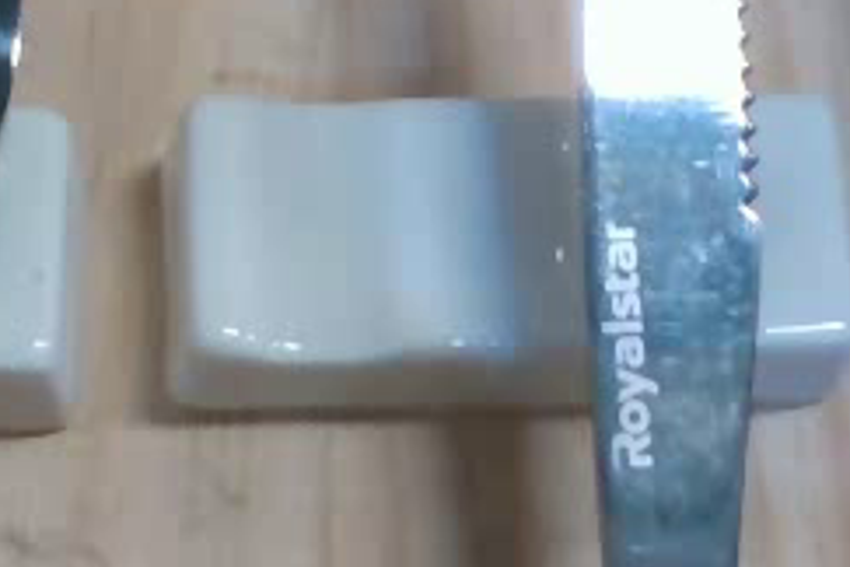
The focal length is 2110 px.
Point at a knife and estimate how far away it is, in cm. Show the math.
Location: (666, 75)
Edge pixels: (585, 202), (752, 198)
Size in the image = √((752 − 585)² + (202 − 198)²) = 167 px
Actual size ≈ 1.5 cm
Depth = focal length × actual size / size in the image = 2110 × 1.5 / 167 = 19.0 cm
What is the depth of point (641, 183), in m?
0.190
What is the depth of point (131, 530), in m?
0.234
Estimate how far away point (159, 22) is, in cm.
25.5
